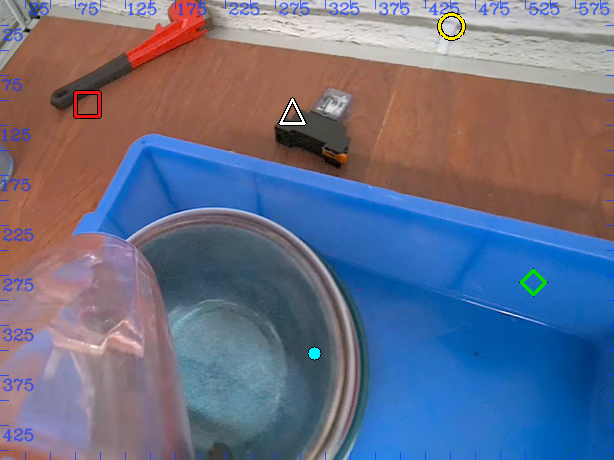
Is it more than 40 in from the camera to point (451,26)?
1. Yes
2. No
2
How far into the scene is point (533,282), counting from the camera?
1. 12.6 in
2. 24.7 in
1
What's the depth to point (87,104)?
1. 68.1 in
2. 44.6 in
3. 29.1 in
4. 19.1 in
4
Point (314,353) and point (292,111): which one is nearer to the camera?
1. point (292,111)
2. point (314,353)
2
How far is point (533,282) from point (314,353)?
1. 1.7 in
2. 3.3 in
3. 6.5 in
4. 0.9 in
3
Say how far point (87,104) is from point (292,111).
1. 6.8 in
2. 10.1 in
2
